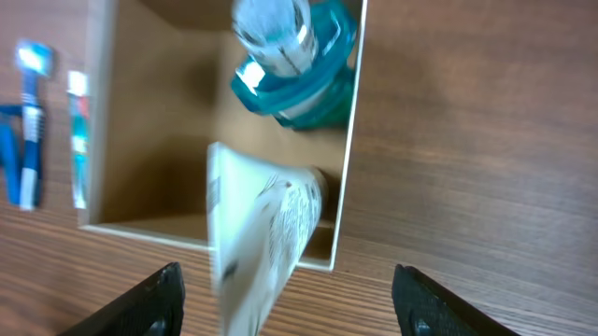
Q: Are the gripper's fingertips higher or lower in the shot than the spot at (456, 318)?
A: higher
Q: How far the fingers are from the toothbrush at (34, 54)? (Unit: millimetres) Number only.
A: 399
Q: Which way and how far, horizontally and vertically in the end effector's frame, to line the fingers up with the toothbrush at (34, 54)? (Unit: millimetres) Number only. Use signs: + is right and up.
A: [-286, 47]
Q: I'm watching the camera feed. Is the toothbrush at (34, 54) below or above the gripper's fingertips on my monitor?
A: above
